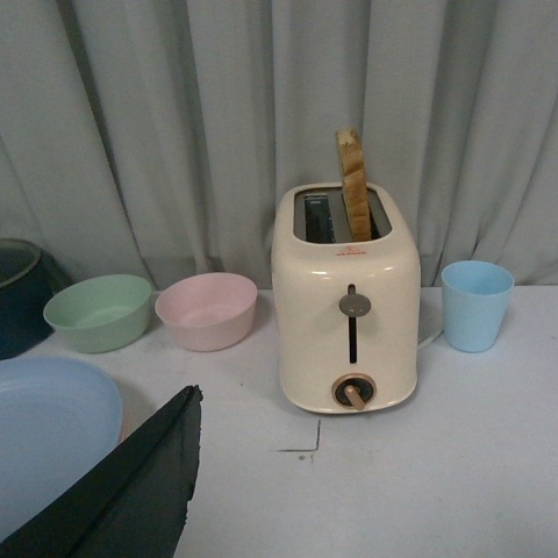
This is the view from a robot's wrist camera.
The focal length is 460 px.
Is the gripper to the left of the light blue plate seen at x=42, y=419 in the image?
No
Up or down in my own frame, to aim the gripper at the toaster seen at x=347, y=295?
down
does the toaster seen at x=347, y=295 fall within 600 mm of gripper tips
Yes
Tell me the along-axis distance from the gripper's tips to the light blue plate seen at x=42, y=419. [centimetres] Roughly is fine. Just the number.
23
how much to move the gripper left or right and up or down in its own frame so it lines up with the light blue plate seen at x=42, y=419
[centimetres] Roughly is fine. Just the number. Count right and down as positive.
-28, 26
